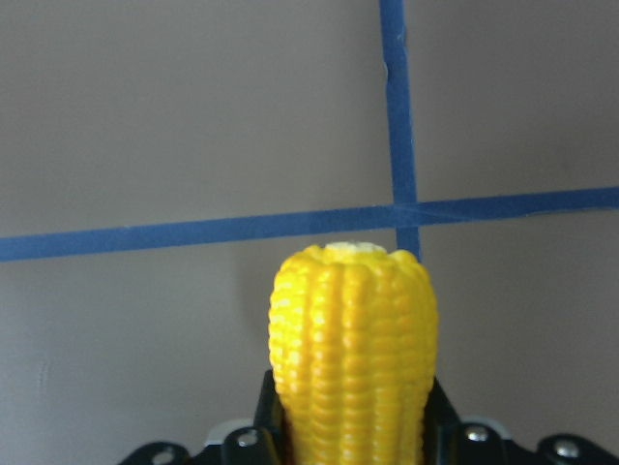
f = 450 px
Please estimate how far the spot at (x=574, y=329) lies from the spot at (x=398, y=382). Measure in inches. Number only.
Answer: 4.6
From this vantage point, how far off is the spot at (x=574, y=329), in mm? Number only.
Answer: 195
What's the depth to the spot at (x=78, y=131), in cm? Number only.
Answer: 18.2
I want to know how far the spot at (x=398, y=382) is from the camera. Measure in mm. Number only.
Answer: 122
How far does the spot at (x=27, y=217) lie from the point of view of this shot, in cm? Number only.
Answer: 18.3
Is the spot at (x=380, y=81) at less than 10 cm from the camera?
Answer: no
